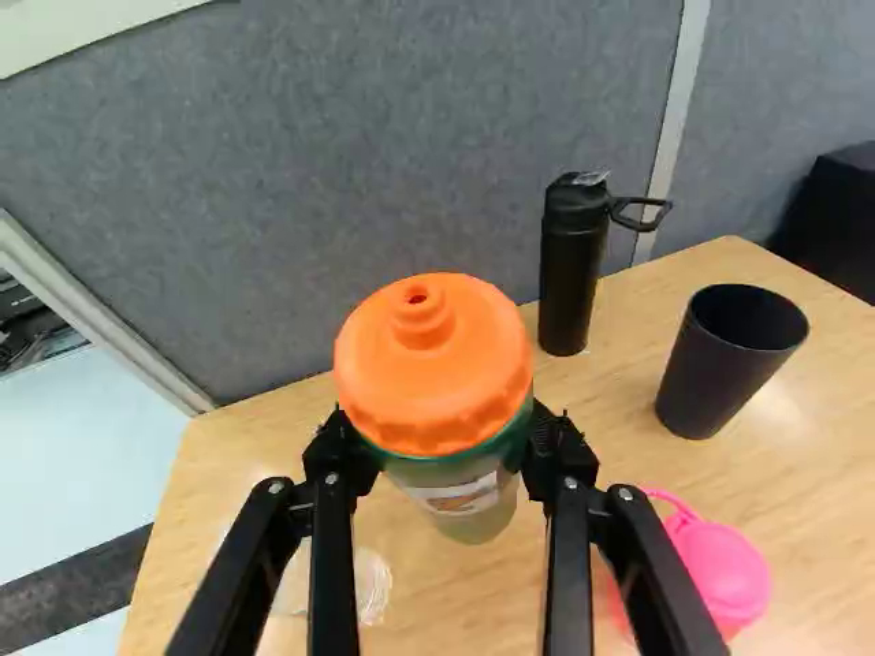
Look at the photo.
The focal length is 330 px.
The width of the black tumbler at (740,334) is 91 mm.
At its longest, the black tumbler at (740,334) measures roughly 168 mm.
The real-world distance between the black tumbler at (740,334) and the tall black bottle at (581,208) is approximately 208 mm.
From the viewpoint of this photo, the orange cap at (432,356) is 96 mm away.
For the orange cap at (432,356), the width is 62 mm.
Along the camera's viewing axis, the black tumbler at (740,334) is 329 mm out.
